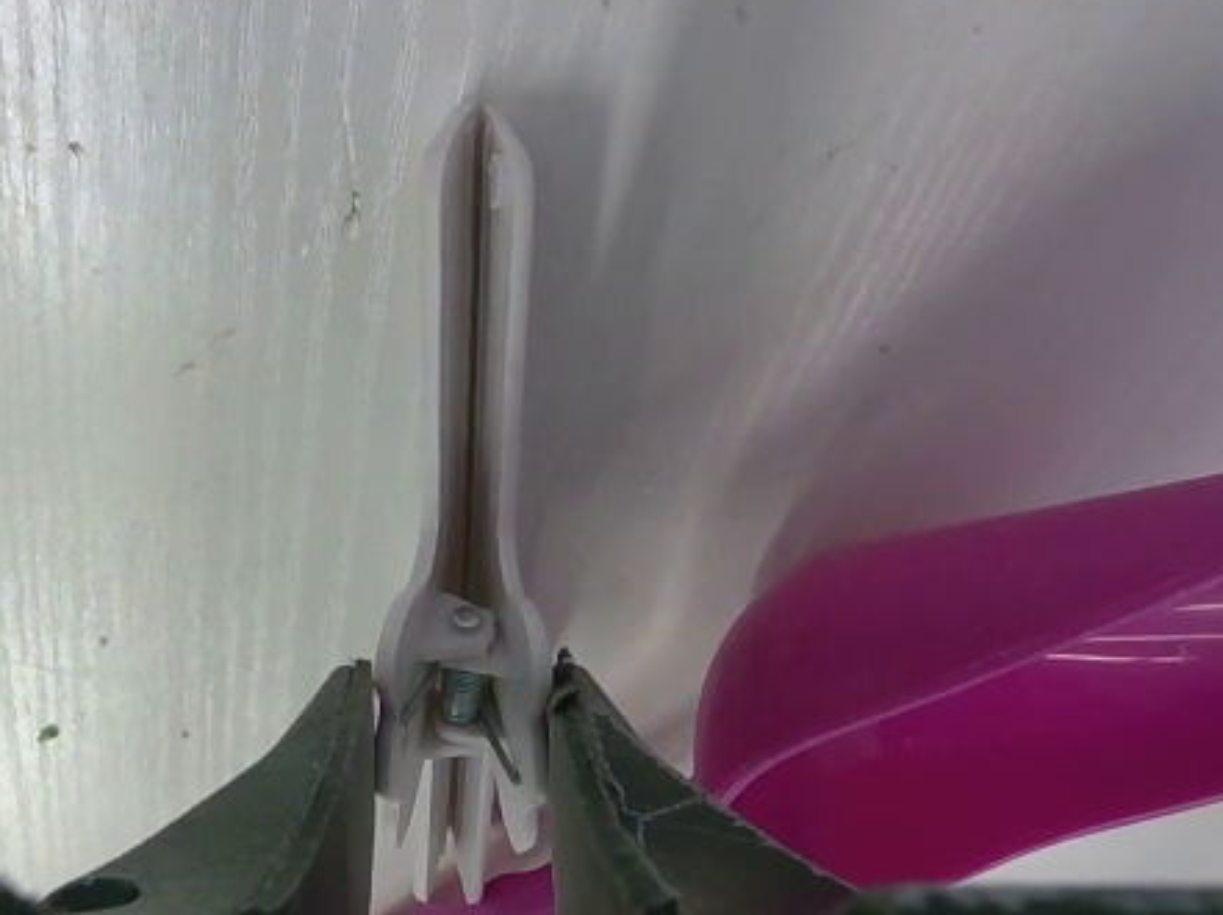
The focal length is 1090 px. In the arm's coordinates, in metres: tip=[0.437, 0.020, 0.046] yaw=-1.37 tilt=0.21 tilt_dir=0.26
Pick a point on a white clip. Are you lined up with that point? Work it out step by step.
White clip: pixel (464, 664)
Where the gripper would land: (467, 655)
Offset right in the picture: about 0.000 m
Offset up in the picture: about -0.001 m
Picture right, in the arm's axes = (cos(yaw), sin(yaw)) = (cos(-1.37), sin(-1.37)) = (0.199, -0.980)
Picture up, in the arm's axes = (-sin(yaw), cos(yaw)) = (0.980, 0.199)
Move = offset right * picture right + offset up * picture up = 0.000 * (0.199, -0.980) + (-0.001) * (0.980, 0.199) = (-0.001, 0.000) m
Target = tip + move = (0.437, 0.020) + (-0.001, 0.000) = (0.436, 0.020) m
Distance to move = sqrt((-0.001)^2 + 0.000^2) = 0.001 m
Lined up (within 0.02 m)? 0.001 < 0.02, so yes
